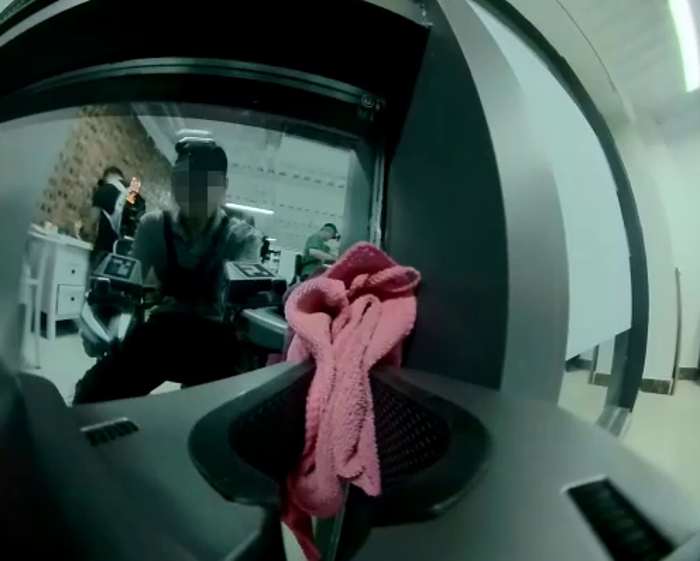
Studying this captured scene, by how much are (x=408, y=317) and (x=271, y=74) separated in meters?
0.233

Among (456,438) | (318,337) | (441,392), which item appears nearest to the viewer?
(456,438)

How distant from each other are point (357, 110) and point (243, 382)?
23.1cm

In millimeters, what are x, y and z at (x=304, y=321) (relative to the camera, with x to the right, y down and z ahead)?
(-24, 21, 108)

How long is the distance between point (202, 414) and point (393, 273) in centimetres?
10.1

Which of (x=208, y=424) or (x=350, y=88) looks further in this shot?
(x=350, y=88)

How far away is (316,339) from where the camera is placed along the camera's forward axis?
0.340 feet

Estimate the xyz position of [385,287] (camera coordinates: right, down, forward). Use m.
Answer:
(0.019, 0.004, 0.115)

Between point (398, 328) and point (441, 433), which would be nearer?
point (441, 433)

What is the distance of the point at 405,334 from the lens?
108 millimetres

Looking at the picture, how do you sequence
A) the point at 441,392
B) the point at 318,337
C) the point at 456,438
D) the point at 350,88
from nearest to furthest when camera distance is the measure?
the point at 456,438 → the point at 441,392 → the point at 318,337 → the point at 350,88

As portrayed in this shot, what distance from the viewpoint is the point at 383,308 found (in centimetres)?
11.3

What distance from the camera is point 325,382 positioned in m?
0.099

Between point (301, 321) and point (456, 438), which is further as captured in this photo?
point (301, 321)

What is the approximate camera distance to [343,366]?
10.2 centimetres

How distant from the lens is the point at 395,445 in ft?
0.255

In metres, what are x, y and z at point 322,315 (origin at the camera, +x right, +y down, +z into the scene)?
(-0.014, 0.019, 0.112)

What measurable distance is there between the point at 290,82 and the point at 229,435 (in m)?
0.247

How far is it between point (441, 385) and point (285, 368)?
6.8 cm

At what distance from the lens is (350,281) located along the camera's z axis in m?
0.118

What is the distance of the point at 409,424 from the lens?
0.229 feet

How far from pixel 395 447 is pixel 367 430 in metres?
0.023

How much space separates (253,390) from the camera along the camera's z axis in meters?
0.070
